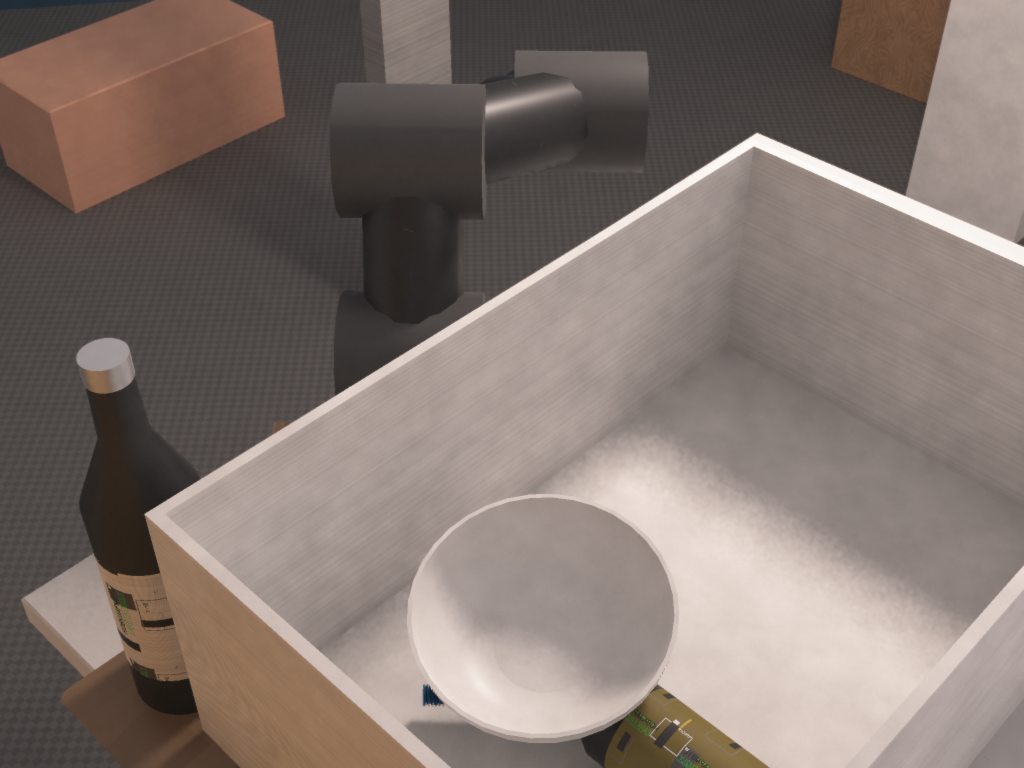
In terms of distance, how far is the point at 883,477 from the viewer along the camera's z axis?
43.10 inches

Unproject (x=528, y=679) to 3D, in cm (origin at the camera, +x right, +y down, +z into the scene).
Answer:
(1.1, 19.8, 86.9)

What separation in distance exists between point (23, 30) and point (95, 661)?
2.95m

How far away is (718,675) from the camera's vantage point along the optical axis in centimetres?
94.3

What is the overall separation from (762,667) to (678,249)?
13.53 inches

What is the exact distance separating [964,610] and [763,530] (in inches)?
6.42

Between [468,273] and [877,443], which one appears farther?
[468,273]

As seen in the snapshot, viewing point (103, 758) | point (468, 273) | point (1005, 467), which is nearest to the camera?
point (1005, 467)

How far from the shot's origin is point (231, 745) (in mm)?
878

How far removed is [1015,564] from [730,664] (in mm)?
255

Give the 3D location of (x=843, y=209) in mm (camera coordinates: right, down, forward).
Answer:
(267, -141, 1048)

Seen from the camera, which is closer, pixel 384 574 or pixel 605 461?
pixel 384 574

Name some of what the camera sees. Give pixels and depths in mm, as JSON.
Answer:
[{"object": "bottle", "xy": [121, 525], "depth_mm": 797}]

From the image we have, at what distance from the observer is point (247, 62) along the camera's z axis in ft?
9.74

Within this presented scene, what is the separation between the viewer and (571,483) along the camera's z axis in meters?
1.09

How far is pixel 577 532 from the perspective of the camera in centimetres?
90.8

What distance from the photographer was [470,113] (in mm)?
995

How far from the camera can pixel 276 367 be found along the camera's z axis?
2430 millimetres
